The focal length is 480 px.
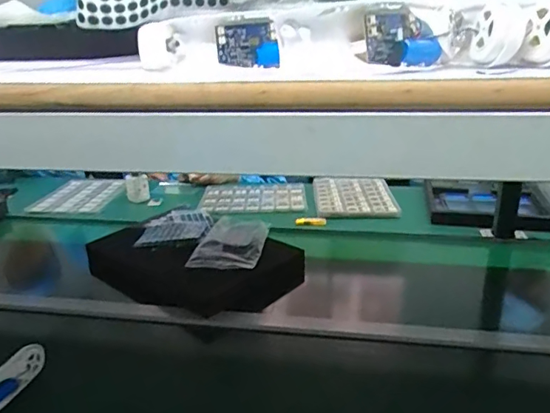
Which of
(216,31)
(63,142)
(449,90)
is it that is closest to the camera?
(449,90)

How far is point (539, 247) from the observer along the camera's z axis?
1295 millimetres

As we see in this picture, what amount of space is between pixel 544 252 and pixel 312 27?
3.969 ft

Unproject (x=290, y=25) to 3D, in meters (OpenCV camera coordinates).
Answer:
(0.011, -0.129, 0.341)

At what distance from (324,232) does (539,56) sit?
959 mm

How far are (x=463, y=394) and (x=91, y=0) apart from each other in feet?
4.59

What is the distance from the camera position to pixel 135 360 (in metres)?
0.97

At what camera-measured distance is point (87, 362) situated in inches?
37.78

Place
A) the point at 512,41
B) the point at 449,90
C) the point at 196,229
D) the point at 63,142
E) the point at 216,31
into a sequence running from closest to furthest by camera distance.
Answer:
the point at 449,90
the point at 63,142
the point at 512,41
the point at 216,31
the point at 196,229

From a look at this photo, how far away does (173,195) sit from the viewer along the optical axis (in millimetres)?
1651

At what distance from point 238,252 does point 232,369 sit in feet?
0.84

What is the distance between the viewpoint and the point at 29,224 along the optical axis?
140.4cm

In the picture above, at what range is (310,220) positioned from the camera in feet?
4.47

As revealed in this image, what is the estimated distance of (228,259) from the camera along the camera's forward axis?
102.3 cm

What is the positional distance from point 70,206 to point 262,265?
82.5 cm

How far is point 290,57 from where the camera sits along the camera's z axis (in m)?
0.37

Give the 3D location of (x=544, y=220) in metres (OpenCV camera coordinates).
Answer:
(0.707, 0.036, 1.257)

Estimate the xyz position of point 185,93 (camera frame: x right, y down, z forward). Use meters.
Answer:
(-0.056, -0.070, 0.299)

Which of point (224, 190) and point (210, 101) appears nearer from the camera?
point (210, 101)

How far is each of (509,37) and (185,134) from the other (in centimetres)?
26.0

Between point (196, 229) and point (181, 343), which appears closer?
point (181, 343)

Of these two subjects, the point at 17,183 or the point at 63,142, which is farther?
the point at 17,183

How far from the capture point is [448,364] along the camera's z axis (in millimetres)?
1186
